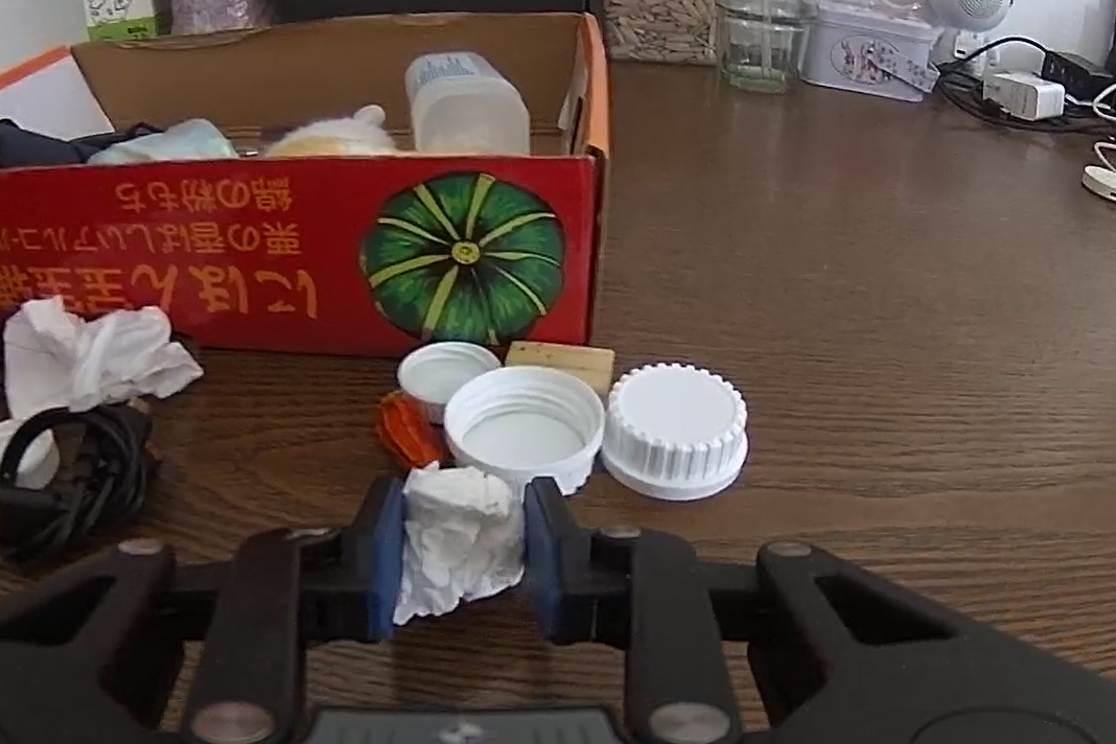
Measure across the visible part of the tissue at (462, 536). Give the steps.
Real span ≈ 2.4 cm
Edge pixels: (457, 605), (469, 467)
Span in the image = √((469 − 457)² + (605 − 467)²) = 139 px
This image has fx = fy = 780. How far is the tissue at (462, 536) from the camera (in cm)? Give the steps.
Depth = focal length × real span / span in the image = 780 × 2.4 / 139 = 13.5 cm
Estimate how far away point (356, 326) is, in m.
0.24
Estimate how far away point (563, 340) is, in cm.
23.4
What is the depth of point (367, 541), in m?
0.10
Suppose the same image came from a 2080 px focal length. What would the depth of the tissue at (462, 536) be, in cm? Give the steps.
Depth = focal length × real span / span in the image = 2080 × 2.4 / 139 = 35.9 cm
